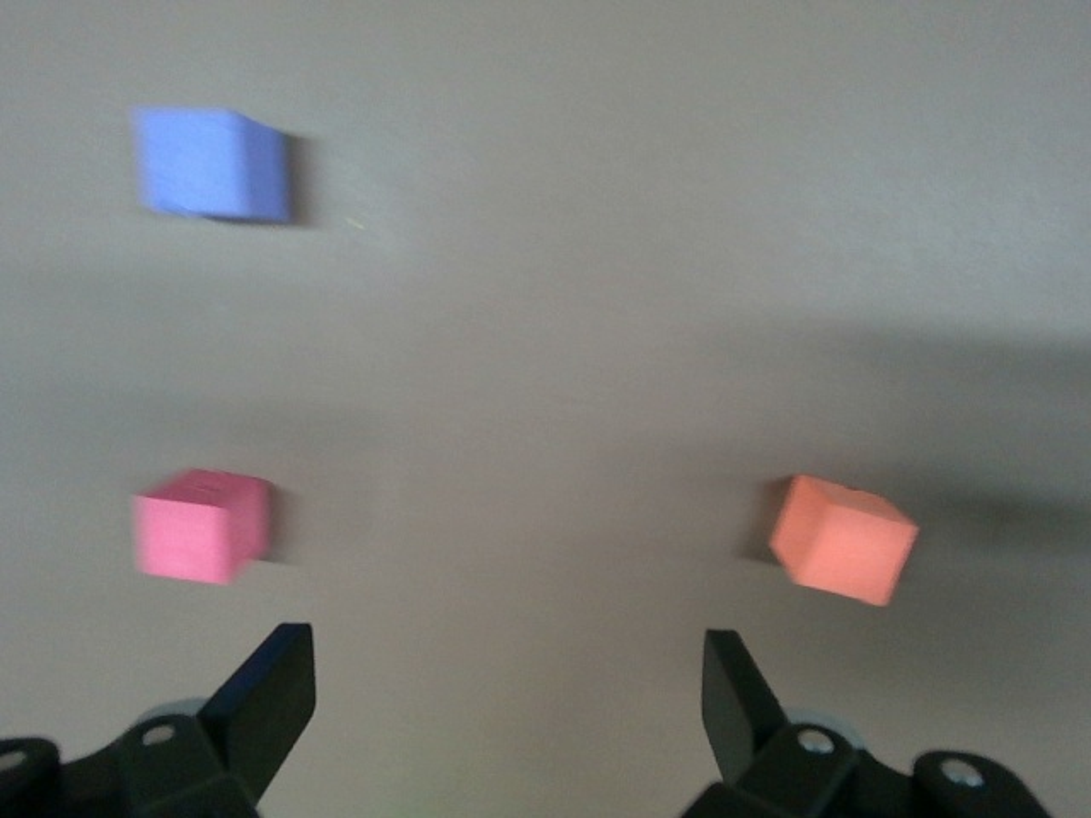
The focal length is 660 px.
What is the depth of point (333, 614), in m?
0.527
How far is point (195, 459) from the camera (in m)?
0.502
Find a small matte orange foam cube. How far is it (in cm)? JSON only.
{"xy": [842, 541], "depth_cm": 42.9}
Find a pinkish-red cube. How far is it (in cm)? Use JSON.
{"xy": [202, 524], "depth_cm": 45.0}
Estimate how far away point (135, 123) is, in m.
0.446
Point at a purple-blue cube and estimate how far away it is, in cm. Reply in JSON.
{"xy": [213, 162], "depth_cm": 39.3}
